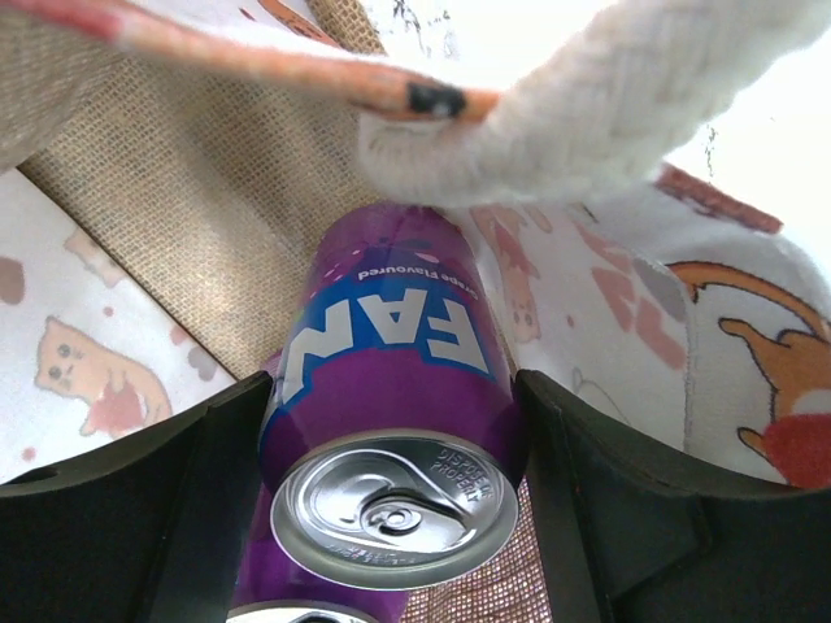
| gripper tip distance to the purple can at [391, 352] | 1.5 inches |
| the canvas bag at [170, 221] observed depth | 7.4 inches |
| the canvas bag at [170, 221] sideways distance from gripper | 3.4 inches left |
